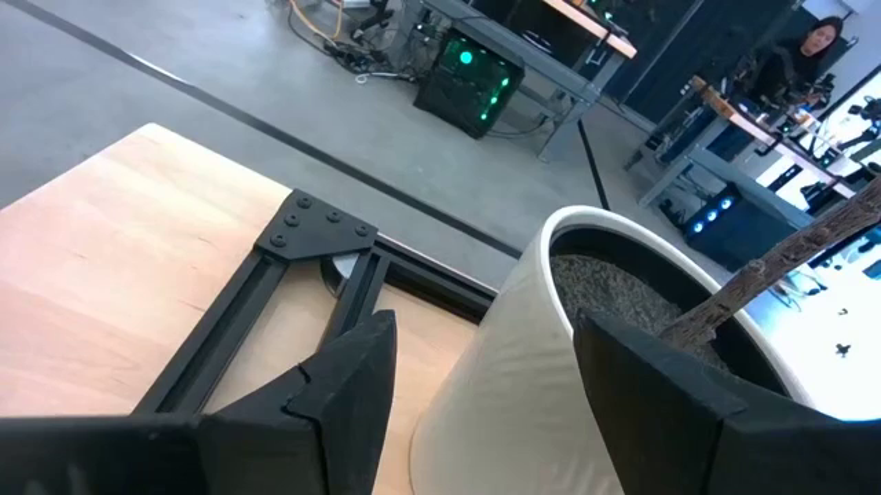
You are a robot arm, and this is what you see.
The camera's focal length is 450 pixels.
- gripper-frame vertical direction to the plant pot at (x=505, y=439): Down.
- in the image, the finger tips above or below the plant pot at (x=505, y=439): Above.
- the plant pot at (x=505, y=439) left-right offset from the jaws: 11 millimeters right.
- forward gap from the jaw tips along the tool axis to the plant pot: 23 millimeters.
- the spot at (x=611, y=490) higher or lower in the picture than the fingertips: Lower.
